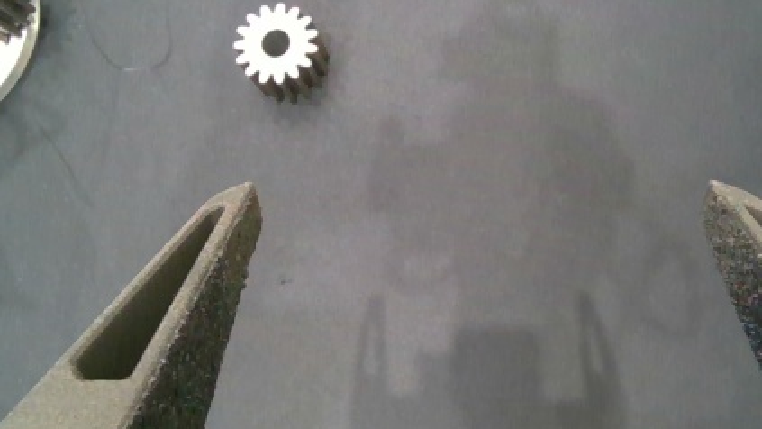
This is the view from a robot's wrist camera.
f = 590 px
Can I get the width of the smaller gear located at 283,56 (mm)?

47 mm

